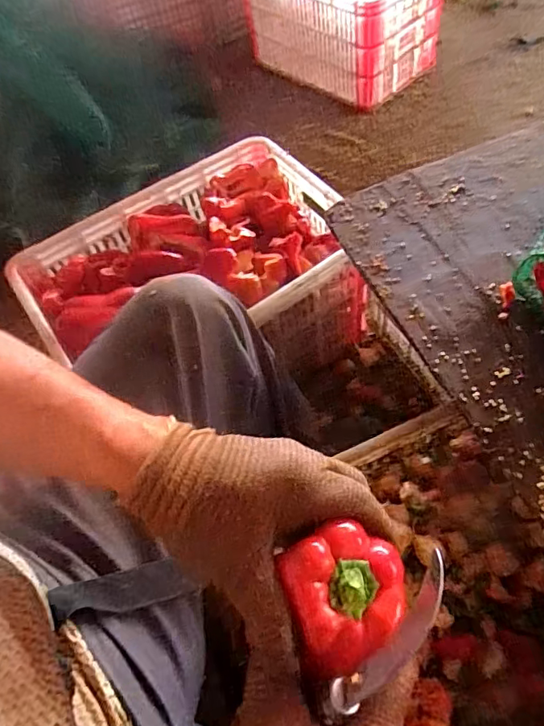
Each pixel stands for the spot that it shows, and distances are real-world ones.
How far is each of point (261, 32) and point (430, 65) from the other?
1.634ft

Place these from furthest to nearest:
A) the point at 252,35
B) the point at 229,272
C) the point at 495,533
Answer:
the point at 252,35 > the point at 229,272 > the point at 495,533

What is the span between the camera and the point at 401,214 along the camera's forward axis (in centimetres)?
69.8

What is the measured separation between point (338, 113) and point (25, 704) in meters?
1.402

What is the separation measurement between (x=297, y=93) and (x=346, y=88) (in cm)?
14.0

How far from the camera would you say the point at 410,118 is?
134.2 centimetres

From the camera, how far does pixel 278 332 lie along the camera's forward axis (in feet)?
2.655

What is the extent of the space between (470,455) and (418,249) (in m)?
0.286

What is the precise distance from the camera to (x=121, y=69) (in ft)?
4.426

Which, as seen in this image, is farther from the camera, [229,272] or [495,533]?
[229,272]

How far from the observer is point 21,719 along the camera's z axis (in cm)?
27.5

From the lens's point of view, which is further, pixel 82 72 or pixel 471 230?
pixel 82 72

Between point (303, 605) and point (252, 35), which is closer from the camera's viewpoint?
point (303, 605)

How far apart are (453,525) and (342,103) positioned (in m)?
1.198

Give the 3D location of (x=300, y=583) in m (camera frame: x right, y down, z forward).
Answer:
(0.017, 0.115, 0.264)

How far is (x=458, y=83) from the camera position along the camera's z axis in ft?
4.700

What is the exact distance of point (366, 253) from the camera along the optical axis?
671 millimetres

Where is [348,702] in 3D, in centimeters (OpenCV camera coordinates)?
(3.9, 16.6, 24.6)

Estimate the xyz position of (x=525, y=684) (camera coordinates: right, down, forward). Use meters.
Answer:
(0.283, 0.355, 0.533)

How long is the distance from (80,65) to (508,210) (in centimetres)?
118.8

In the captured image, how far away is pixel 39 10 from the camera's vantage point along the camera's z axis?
1253 millimetres

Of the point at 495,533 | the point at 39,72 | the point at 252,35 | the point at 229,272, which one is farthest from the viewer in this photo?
the point at 252,35

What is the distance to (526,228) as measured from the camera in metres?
0.664
